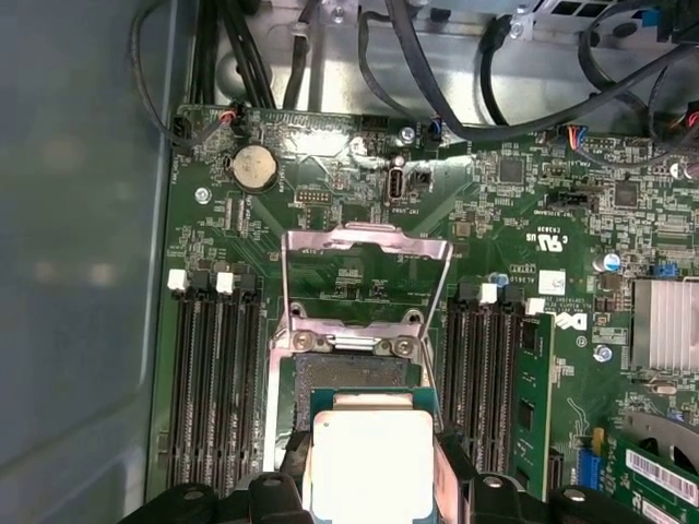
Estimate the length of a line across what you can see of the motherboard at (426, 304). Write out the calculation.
Actual span ≈ 24.9 cm
Edges: (161, 303), (691, 306)
Span in pixels = sqrt((691 - 161)^2 + (306 - 303)^2) = 530 px
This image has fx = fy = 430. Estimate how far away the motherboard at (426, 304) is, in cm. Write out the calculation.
Distance from the camera = focal length * actual span / span in pixels = 430 * 24.9 / 530 = 20.2 cm
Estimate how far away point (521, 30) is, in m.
0.226
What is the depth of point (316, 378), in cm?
19.9
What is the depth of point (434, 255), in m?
0.158
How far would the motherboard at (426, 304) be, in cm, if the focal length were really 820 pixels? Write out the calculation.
Distance from the camera = focal length * actual span / span in pixels = 820 * 24.9 / 530 = 38.5 cm
